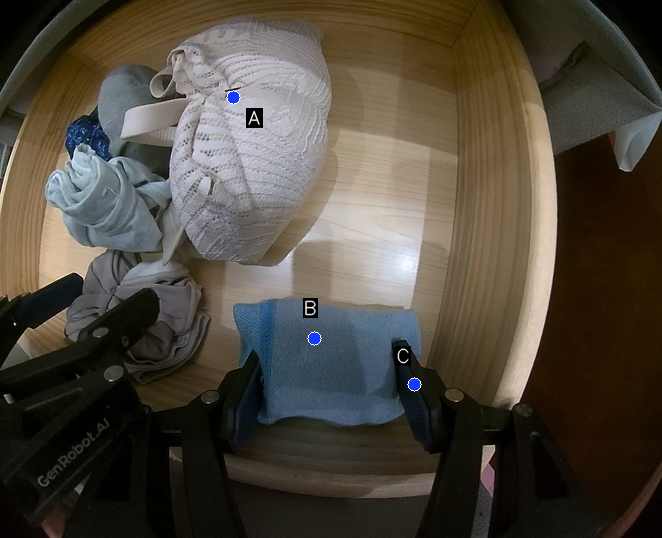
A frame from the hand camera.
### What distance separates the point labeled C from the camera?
approx. 83 millimetres

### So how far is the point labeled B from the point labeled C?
approx. 43 millimetres

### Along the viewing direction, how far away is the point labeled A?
approx. 76 millimetres

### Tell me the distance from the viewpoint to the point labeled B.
approx. 101 millimetres

